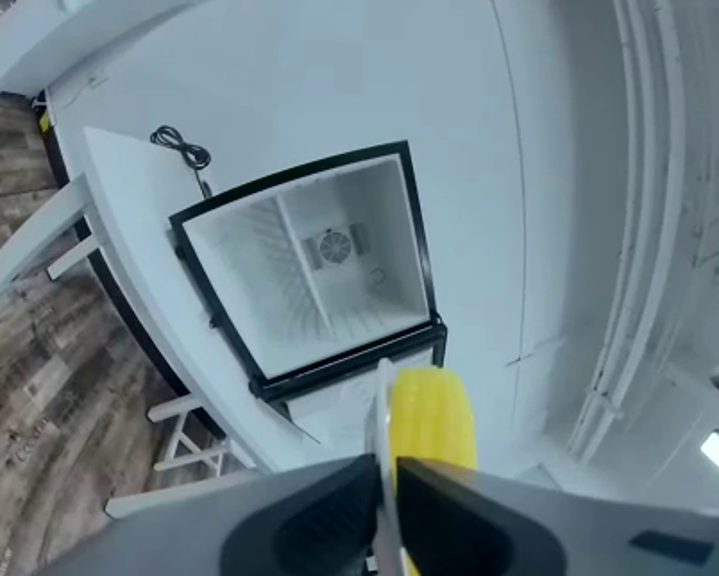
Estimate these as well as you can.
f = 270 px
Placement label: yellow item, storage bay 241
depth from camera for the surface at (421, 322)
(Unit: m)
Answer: Close to 0.630 m.
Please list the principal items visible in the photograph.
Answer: Open mini fridge, black cord, yellow object, white table, gripper
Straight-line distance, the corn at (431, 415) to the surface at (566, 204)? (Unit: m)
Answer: About 1.834 m apart.
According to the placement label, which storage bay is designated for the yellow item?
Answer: Bay 241
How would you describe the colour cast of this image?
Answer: Cool and bluish
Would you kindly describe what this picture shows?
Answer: A gripper holds a yellow object beside a small open refrigerator with a white interior, which stands on a white table against a pale wall.
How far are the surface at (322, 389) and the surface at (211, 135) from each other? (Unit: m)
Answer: Looks like 0.939 m.
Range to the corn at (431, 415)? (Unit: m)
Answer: Approximately 0.114 m.
